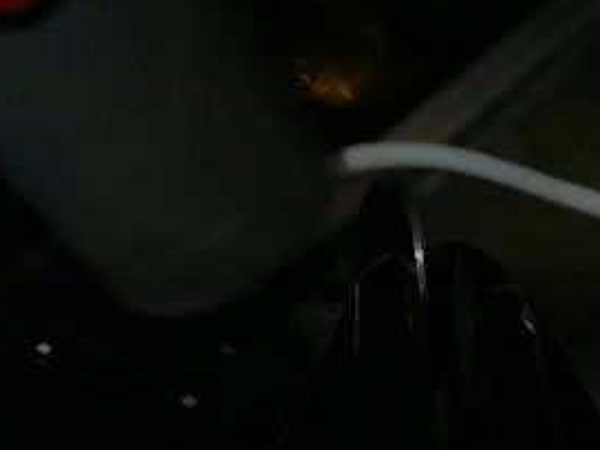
Point (477,307) sits 9.1 cm from the camera.
The depth at point (126,170) is 31.7 cm.
Relative to the camera, point (217,204) sits at a depth of 33.5 cm.
Between point (133,193) and point (40,29), the lens is nearest to point (40,29).
In terms of distance to the camera, between point (340,193) and point (129,62) the larger belongs to point (340,193).
A straight line from point (40,29) to point (217,204) would be 9.2 cm long.
